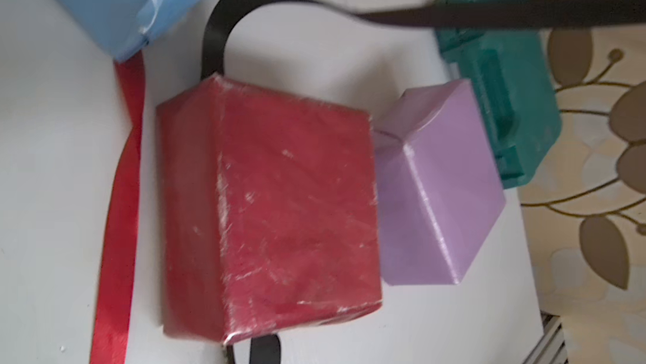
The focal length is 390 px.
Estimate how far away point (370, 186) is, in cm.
27.4
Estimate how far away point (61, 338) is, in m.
0.22
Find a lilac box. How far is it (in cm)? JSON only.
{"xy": [439, 187], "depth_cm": 32.5}
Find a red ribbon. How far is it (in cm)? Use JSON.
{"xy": [122, 228], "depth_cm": 24.4}
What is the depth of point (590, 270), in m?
0.62
